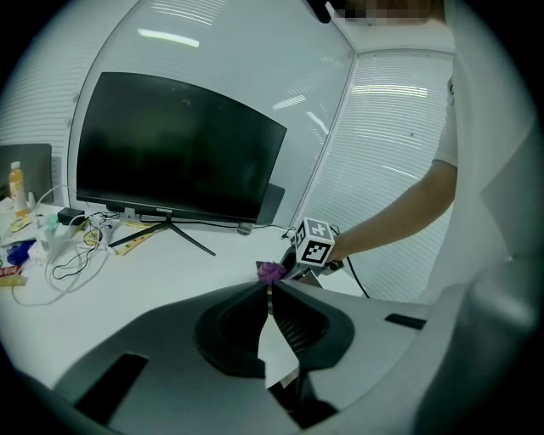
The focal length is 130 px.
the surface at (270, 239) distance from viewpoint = 25.9 inches
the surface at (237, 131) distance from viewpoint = 12.8 inches
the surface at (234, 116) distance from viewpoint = 11.9 inches
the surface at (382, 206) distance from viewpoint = 20.6 inches
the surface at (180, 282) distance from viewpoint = 9.9 inches
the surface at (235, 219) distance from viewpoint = 17.6 inches
